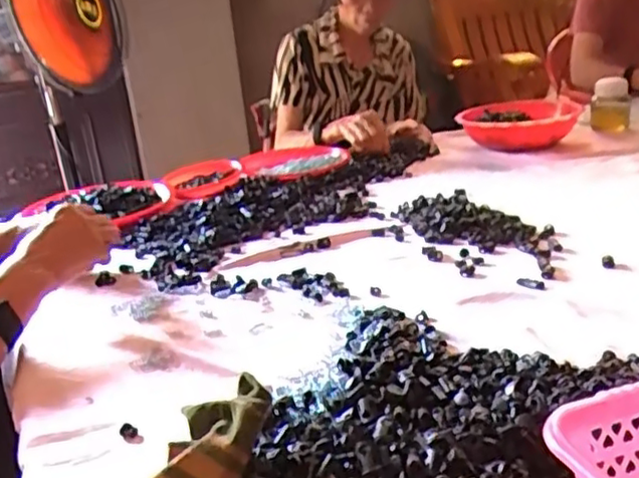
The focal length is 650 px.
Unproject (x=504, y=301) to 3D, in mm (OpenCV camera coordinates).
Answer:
(196, 66, 689)

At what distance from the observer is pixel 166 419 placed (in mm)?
546

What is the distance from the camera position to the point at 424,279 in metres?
0.774

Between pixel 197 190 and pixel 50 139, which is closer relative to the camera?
pixel 197 190

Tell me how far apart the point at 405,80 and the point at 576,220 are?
0.825 m

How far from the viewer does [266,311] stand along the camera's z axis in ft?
2.369

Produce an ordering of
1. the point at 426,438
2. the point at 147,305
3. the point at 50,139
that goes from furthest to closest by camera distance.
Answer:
the point at 50,139 > the point at 147,305 > the point at 426,438

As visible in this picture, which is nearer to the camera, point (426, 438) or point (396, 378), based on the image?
point (426, 438)

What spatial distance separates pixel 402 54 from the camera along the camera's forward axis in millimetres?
1607

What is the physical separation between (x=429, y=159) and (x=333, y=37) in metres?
0.430

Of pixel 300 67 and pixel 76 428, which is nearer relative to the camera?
pixel 76 428

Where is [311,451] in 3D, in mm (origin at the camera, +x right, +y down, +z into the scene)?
(-5, 145, 444)

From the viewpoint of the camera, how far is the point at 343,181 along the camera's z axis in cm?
115.7

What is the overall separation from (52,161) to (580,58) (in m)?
1.685

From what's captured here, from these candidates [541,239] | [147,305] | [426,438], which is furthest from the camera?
[541,239]

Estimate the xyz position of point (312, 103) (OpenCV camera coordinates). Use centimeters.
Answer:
(-1.5, -31.6, 152.3)

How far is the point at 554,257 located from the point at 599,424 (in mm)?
420

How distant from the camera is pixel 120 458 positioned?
525 millimetres

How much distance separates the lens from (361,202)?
3.457ft

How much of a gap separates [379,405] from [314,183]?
0.695m

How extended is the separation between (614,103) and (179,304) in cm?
103.8

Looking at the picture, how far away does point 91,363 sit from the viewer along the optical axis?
0.673 m

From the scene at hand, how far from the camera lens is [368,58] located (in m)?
1.548
